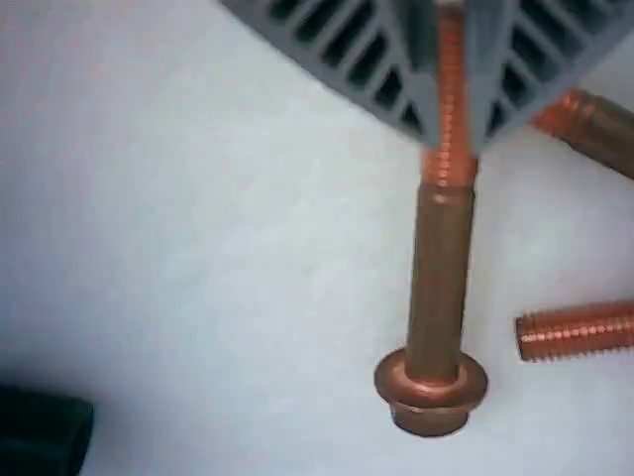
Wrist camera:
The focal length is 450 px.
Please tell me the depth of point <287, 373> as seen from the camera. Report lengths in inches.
It's about 5.9 inches away.

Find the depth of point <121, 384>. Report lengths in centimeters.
About 14.9 centimeters from the camera.

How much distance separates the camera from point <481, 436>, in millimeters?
About 145 millimeters.

